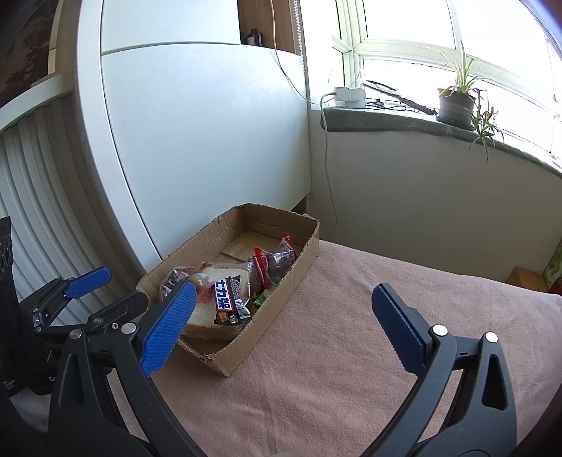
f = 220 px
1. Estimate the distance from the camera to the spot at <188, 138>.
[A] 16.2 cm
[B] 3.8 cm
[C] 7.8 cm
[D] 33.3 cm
[D]
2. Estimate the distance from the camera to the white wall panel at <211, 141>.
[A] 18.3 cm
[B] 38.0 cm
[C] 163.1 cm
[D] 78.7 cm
[B]
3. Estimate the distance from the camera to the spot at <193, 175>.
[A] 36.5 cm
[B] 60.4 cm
[A]
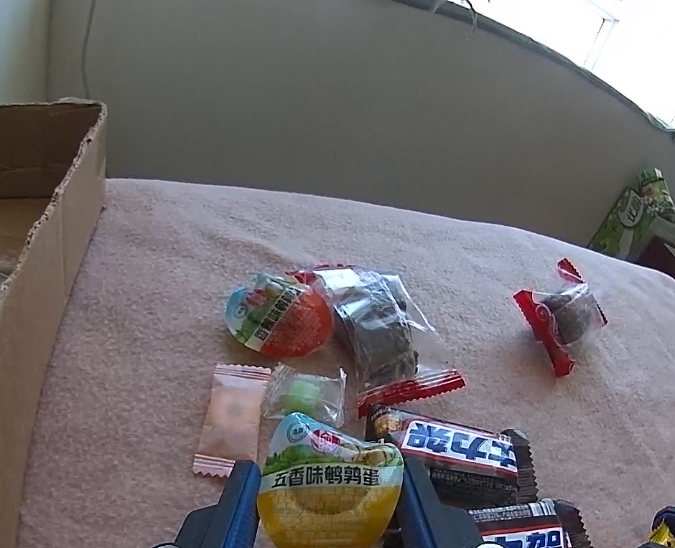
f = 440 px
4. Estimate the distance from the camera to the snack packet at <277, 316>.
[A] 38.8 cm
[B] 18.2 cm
[B]
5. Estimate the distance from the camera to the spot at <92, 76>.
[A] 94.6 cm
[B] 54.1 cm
[B]
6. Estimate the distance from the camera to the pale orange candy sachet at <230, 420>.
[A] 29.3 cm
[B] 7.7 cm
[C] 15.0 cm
[C]
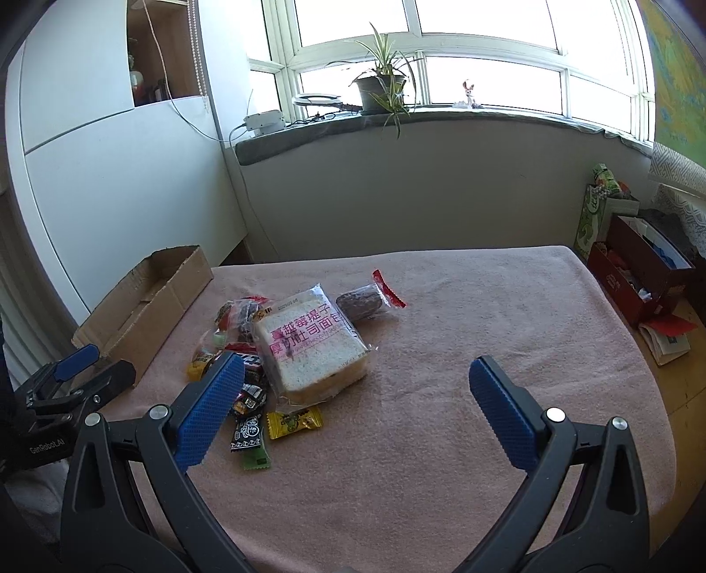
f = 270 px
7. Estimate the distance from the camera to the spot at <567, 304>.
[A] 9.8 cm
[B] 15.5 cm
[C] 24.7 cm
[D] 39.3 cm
[C]
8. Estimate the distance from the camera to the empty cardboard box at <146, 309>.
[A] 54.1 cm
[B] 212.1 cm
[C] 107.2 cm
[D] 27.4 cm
[D]
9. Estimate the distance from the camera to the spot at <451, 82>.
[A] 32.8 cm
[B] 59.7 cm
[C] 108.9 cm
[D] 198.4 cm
[C]
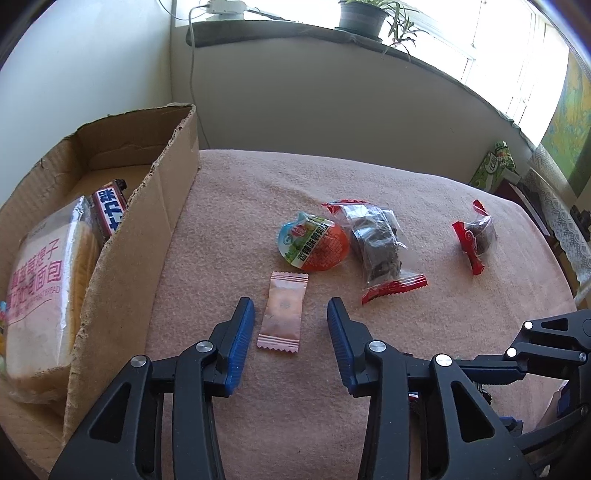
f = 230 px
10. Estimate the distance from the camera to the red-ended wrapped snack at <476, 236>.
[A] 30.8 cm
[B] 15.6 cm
[B]
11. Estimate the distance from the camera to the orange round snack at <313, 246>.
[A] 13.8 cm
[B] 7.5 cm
[A]
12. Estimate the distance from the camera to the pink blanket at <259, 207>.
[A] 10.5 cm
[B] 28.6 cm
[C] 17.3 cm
[C]
